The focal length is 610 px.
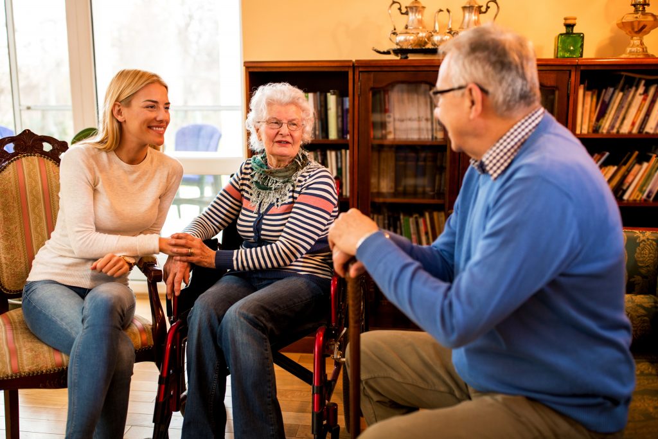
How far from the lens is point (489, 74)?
1.18m

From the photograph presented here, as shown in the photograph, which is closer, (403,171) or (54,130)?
(403,171)

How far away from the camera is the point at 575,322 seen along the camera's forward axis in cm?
115

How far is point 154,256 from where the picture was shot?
2.20 meters

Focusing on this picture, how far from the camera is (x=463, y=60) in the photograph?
121 cm

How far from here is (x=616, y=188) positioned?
118 inches

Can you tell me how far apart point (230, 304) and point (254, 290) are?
0.52 feet

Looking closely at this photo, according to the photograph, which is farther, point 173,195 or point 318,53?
point 318,53

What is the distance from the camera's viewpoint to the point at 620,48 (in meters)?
3.11

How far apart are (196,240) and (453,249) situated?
0.91 meters

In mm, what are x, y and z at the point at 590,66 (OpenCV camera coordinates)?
(1217, -711, 2836)

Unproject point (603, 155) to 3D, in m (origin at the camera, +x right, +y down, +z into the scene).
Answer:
(1.36, -0.32, 3.02)

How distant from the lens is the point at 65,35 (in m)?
3.72

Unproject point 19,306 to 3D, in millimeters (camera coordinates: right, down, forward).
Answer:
(-1270, 356, 2506)

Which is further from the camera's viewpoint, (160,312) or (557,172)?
(160,312)

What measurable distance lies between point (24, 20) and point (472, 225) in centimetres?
348

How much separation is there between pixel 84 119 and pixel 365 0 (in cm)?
185

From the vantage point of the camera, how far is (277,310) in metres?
1.90

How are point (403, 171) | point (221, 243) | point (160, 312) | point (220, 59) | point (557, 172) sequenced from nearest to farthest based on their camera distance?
point (557, 172) → point (160, 312) → point (221, 243) → point (403, 171) → point (220, 59)

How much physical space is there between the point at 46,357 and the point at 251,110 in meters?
1.10

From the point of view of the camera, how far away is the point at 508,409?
1.18 metres

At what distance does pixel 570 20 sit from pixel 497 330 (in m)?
2.25

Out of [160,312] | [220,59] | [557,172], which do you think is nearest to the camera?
[557,172]
